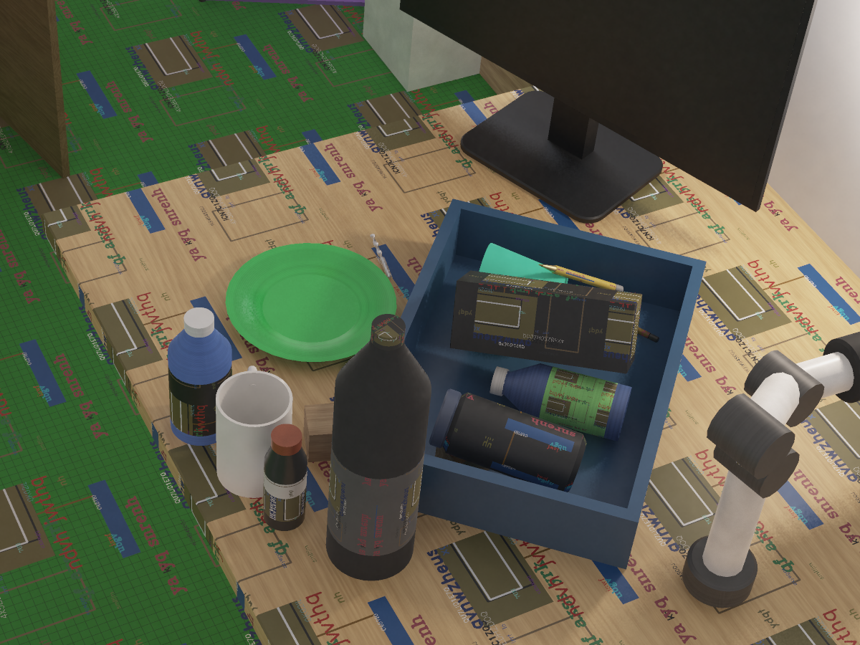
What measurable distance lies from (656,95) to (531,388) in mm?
420

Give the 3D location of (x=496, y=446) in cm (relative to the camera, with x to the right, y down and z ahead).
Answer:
(6.6, 12.4, 174.3)

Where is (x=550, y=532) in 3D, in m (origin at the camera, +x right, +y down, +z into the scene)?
(0.120, 0.211, 1.747)

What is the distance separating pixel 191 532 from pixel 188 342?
2.777 ft

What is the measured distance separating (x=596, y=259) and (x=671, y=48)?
0.834 feet

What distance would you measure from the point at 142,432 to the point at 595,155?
0.878 meters

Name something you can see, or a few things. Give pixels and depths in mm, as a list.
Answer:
- monitor [633,84]: 2057 mm

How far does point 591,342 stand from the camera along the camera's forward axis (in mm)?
1831

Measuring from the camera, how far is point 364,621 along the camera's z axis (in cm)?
168.3

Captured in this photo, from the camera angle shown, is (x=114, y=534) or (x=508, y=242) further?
(x=114, y=534)

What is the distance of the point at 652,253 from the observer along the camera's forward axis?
1982 millimetres

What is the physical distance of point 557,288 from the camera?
6.109ft

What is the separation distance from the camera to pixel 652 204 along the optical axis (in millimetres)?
2159

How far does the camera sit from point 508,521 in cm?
175.4

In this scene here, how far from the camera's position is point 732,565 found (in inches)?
66.88

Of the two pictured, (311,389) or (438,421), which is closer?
(438,421)

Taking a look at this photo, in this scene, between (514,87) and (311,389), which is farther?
(514,87)

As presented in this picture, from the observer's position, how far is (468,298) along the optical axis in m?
1.852
